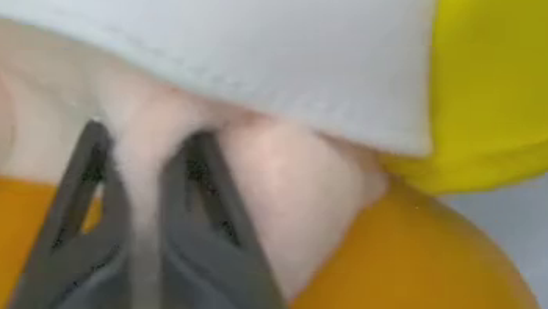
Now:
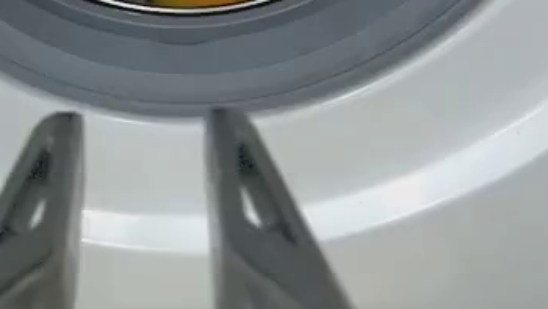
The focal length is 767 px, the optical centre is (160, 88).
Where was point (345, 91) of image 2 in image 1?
hidden
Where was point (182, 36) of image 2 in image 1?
hidden
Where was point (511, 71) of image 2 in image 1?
hidden
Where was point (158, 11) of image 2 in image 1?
out of view
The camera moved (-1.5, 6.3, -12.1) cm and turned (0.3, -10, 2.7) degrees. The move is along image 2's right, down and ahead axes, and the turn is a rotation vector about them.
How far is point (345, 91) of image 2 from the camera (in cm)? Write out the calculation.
In image 1: hidden, so can't triangulate
Depth ≈ 38.6 cm
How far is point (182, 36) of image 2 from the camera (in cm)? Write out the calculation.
In image 1: hidden, so can't triangulate
Depth ≈ 43.3 cm
